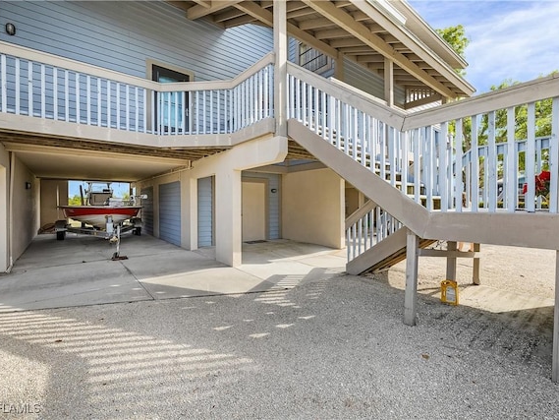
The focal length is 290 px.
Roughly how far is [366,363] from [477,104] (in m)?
2.57

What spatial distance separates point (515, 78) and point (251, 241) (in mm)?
23171

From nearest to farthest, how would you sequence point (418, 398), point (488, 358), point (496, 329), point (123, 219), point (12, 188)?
1. point (418, 398)
2. point (488, 358)
3. point (496, 329)
4. point (12, 188)
5. point (123, 219)

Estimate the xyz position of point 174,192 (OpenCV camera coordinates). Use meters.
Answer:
(-3.33, -0.56, 9.33)

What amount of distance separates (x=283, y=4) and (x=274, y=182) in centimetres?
602

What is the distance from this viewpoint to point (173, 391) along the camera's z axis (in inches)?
83.5

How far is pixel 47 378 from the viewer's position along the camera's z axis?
7.53 feet

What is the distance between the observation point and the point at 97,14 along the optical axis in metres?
6.67

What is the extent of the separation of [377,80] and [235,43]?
5.35m

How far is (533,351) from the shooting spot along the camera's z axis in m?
2.66

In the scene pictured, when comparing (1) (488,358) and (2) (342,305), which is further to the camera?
(2) (342,305)

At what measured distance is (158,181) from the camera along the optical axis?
10.4m

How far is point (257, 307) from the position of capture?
385 cm

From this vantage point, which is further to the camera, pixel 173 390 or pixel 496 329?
pixel 496 329

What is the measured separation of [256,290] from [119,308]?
187cm

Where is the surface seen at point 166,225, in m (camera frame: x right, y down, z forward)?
(-3.84, 0.54, 10.00)

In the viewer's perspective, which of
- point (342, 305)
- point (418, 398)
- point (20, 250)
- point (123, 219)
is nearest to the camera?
point (418, 398)

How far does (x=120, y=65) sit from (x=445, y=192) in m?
7.51

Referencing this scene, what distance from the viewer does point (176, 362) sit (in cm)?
252

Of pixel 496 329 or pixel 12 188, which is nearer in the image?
pixel 496 329

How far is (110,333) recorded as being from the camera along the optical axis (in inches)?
120

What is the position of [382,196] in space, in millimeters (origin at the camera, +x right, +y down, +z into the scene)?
(1230, -162, 3416)

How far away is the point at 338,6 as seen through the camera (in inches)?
211
